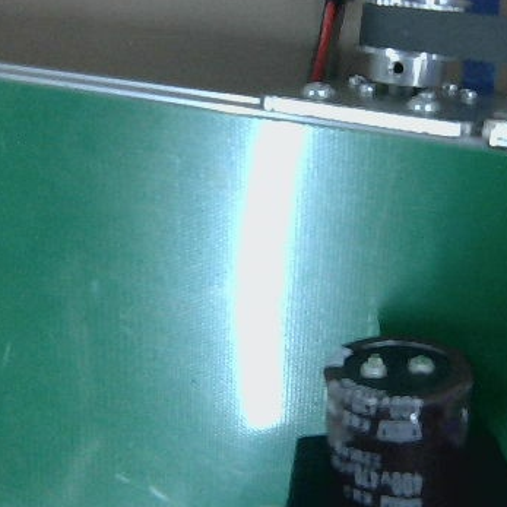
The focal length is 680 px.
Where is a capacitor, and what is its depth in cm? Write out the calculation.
Position in the image: (398, 395)
Opposite edges: (330, 458), (466, 458)
Size in pixels = 466 − 330 = 136 px
Physical size ≈ 2.8 cm
Distance from the camera = focal length × physical size / size in pixels = 680 × 2.8 / 136 = 14.0 cm
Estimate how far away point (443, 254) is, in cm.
14.7
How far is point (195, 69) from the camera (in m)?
0.229
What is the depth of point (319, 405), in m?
0.167
